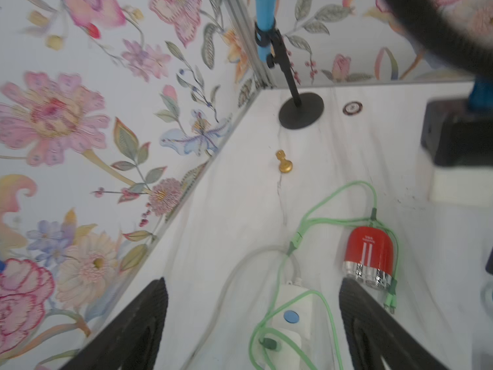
Question: In the picture from the camera on the wrist, what's the up/down difference between the power strip at (292, 312) and the gripper's direction line?
A. 193 mm down
B. 193 mm up
Answer: A

Question: Looking down the gripper's axis, how far ahead of the tips is the power strip at (292, 312)?
A. 111 mm
B. 73 mm
Answer: A

Question: how much to nudge the hand left or right for the red shaver at (371, 256)
A. 149 mm left
B. 149 mm right
Answer: B

Question: how far sideways is the power strip at (292, 312) from the tool tip
A. 49 mm left
B. 49 mm right
Answer: B

Question: How far ahead, along the approach direction, is the red shaver at (371, 256) from the gripper fingers?
A. 142 mm
B. 66 mm
C. 31 mm
Answer: A

